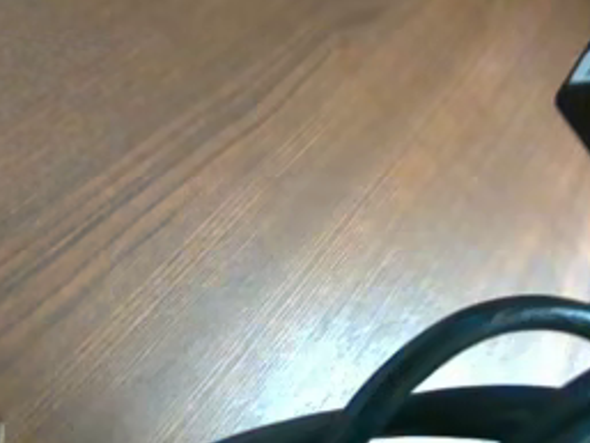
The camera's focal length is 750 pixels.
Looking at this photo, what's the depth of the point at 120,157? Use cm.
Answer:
35.1
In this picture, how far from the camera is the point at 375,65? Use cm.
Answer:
50.1
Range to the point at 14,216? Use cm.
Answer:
30.8
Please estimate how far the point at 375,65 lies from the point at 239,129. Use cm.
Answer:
13.6
